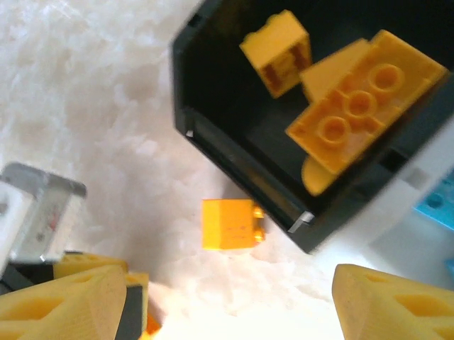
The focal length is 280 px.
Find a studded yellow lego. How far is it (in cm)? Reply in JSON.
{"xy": [277, 49], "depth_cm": 15.3}
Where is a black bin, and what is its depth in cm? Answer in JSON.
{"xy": [228, 115], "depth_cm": 21.1}
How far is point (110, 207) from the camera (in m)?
0.245
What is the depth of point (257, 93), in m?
0.205
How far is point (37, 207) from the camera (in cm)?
12.5
